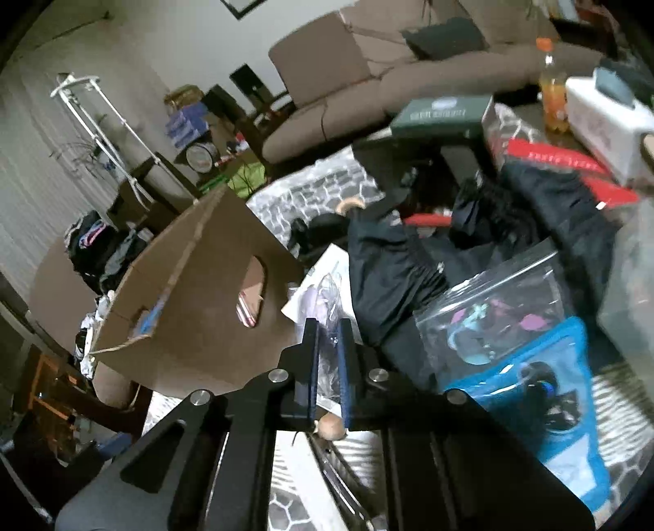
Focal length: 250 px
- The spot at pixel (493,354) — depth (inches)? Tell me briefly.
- Roughly 4.7 inches.
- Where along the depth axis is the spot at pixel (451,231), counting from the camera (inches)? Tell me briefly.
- 6.9 inches or so.
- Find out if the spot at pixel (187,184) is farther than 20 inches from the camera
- yes
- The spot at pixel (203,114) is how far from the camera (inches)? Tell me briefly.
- Estimated at 59.0 inches.
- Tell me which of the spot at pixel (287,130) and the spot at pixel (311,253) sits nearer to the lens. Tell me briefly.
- Going with the spot at pixel (311,253).
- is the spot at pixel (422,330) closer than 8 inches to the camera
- yes
